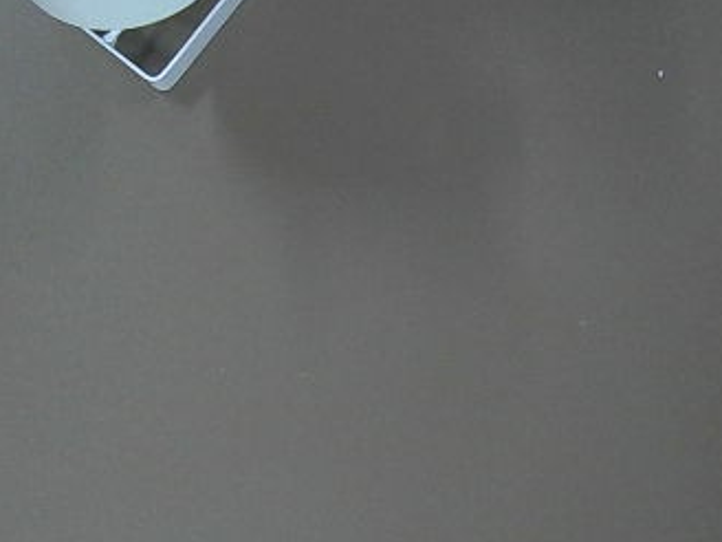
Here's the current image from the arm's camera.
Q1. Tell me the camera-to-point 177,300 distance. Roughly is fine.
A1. 38 cm

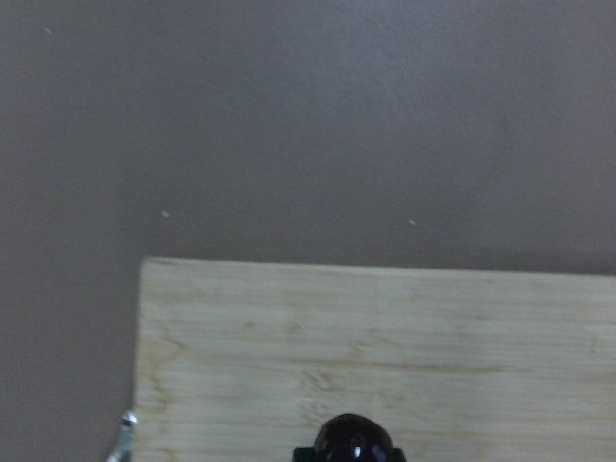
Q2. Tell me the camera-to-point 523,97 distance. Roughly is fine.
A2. 21 cm

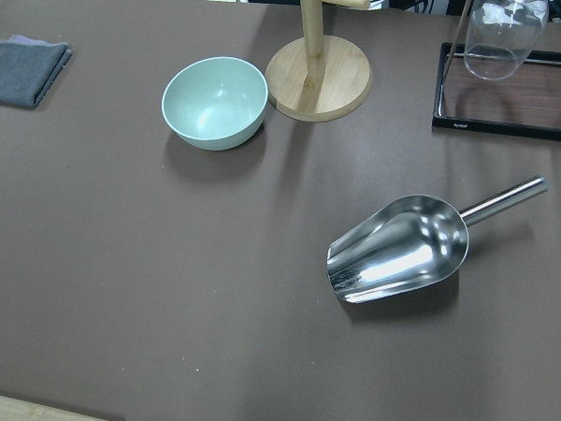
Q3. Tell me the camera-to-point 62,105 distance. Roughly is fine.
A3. 64 cm

